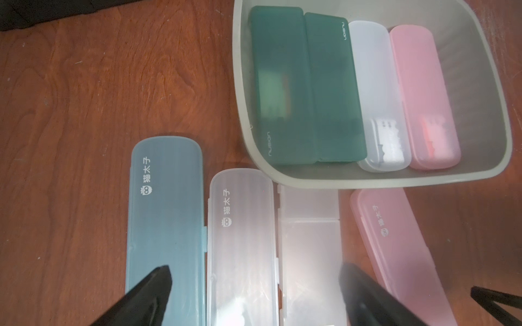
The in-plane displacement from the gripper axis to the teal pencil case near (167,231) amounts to 3.8 in to the left and 2.2 in down.
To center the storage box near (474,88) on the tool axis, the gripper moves 12.2 in to the right and 2.5 in up.
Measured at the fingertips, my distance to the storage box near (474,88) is 15.1 in.
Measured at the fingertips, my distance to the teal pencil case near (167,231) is 5.4 in.
